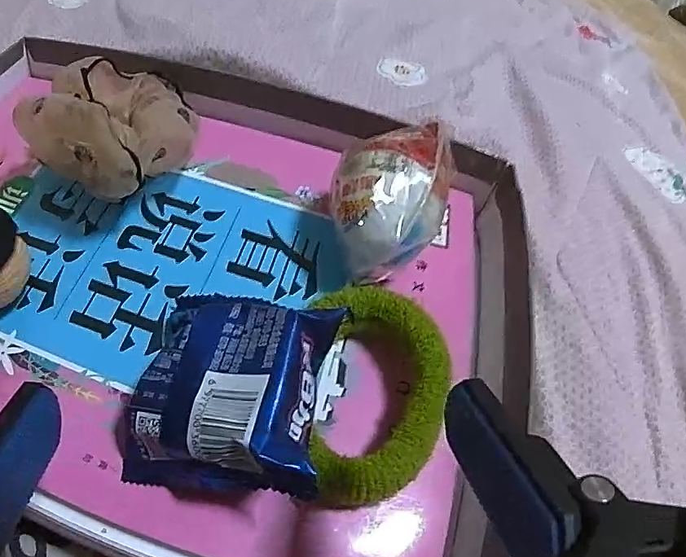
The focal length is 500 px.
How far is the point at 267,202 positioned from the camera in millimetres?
241

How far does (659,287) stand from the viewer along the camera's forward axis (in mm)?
276

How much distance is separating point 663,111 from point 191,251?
519 millimetres

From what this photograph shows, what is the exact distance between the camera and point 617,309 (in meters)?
0.256

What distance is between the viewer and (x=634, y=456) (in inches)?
7.95

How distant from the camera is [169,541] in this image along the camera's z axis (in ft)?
0.470

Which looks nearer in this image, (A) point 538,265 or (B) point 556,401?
(B) point 556,401

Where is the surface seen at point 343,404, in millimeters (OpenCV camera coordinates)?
(1, 49, 190)

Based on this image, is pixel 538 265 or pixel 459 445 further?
pixel 538 265

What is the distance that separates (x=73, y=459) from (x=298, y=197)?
0.161 meters

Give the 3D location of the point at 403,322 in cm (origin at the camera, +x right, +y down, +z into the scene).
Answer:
(2.4, 1.7, 19.2)

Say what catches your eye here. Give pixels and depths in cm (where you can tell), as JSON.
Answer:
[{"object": "blue snack packet", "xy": [233, 410], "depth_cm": 13.7}, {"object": "wrapped egg", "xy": [392, 198], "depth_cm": 19.6}, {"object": "green hair ring", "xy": [412, 385]}]

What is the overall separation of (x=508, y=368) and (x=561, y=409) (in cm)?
4.0

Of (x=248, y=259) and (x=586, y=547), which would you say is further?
(x=248, y=259)

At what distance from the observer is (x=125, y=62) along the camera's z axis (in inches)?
9.76

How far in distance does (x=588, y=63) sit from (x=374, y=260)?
16.84 inches

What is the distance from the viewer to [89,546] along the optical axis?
116 mm

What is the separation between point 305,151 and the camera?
0.268 metres
